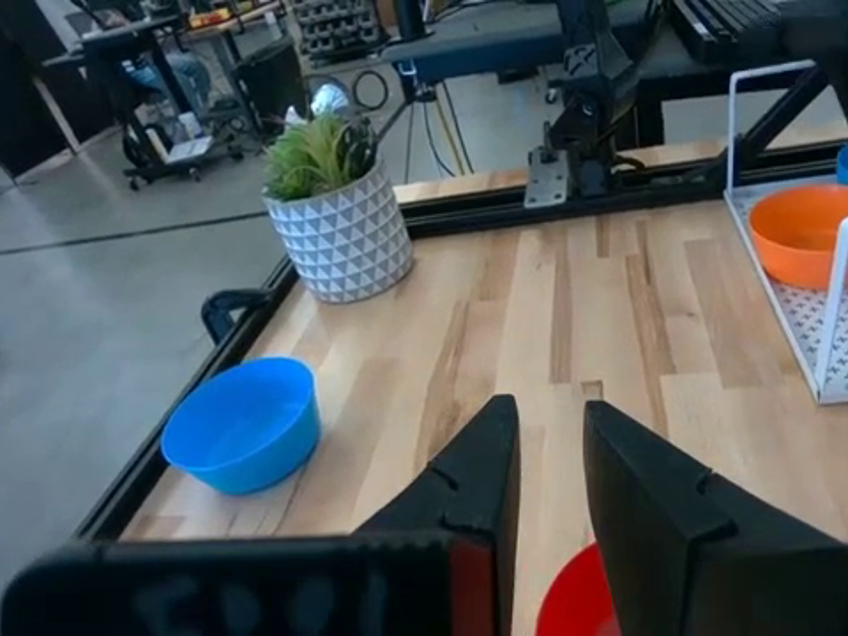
Prompt: Is the small round blue plastic bowl @ (244, 426) leftward or rightward of the gripper?
Response: Pretty sure it's left.

Prompt: The red bowl @ (562, 606) is the target. How far do I shift sideways and vertically to align? Round it.
Response: Adjust 1 inch to the right and 7 inches down.

Prompt: please estimate depth for the small round blue plastic bowl @ (244, 426)
Round it.
Response: Roughly 19 inches from the viewpoint.

Prompt: If the end effector travels 10 inches straight along where it's pointed, does it stop short of the red bowl @ (562, 606)? Write 1 for yes and 0 for no.
Response: 0

